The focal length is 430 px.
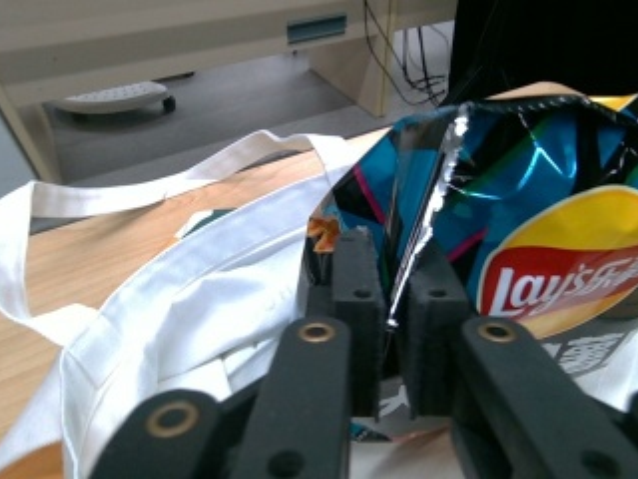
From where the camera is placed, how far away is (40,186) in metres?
0.29

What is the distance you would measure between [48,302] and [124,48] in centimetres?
109.3

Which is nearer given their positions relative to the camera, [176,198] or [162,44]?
[176,198]

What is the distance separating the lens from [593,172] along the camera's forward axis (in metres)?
0.09

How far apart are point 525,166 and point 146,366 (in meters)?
0.20

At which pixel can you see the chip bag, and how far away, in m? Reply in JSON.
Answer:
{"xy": [573, 230], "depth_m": 0.095}

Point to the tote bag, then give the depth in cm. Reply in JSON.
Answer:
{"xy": [184, 300], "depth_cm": 24.5}

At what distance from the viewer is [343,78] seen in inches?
72.99

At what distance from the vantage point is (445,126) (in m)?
0.09

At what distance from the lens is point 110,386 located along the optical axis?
0.658ft

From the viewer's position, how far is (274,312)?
25.8 cm

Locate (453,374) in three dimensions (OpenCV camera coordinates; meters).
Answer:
(0.024, 0.024, 0.077)

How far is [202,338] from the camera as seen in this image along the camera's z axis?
250 mm

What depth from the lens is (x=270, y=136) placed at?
1.165ft

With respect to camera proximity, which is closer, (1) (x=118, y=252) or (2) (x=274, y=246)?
(2) (x=274, y=246)

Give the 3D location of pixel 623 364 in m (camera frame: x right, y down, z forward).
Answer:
(0.141, 0.058, 0.193)

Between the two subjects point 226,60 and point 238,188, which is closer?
point 238,188

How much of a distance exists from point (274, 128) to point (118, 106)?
58.7cm

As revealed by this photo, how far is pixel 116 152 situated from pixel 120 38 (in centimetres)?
51.3
